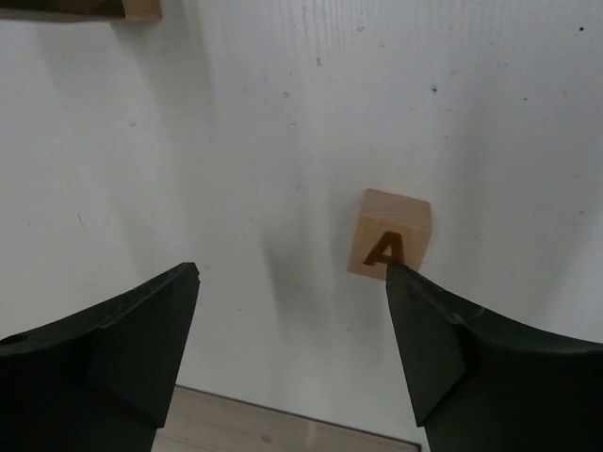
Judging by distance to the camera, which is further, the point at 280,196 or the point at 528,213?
the point at 280,196

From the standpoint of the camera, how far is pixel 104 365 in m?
0.083

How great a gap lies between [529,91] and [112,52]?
7.24 inches

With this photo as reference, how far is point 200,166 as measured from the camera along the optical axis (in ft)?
0.624

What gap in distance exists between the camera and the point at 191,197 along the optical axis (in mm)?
200

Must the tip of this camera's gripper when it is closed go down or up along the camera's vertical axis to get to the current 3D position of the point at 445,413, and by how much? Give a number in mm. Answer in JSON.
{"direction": "down", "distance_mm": 29}

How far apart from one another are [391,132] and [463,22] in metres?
0.047

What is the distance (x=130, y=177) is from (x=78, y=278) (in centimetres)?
10.0

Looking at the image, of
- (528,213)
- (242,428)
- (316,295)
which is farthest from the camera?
(242,428)

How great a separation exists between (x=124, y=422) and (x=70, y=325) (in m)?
0.029

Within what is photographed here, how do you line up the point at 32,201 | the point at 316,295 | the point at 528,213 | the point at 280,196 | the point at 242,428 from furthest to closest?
the point at 242,428 → the point at 32,201 → the point at 316,295 → the point at 280,196 → the point at 528,213

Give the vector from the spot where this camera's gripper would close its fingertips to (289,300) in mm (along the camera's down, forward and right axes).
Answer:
(24, 66, -3)

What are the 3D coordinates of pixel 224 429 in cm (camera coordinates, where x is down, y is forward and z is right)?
(15.8, 29.1, -6.3)

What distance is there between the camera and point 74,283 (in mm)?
259

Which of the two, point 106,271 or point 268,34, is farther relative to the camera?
point 106,271

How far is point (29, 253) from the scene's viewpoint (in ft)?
0.840

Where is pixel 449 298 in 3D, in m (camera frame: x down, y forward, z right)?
(0.019, 0.102, 0.041)

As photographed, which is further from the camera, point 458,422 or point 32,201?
point 32,201

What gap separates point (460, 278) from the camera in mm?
182

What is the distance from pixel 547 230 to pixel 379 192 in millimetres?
75

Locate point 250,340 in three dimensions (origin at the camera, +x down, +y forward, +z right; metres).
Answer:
(0.071, 0.239, -0.035)

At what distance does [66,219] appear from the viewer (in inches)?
9.14

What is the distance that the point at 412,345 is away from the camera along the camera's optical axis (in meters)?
0.118

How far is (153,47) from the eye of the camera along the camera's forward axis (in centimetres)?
16.8

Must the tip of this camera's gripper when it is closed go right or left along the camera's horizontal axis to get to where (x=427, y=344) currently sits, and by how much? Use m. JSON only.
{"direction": "right", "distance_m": 0.041}

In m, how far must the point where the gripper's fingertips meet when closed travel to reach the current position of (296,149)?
0.060

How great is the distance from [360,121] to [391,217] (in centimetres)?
4.5
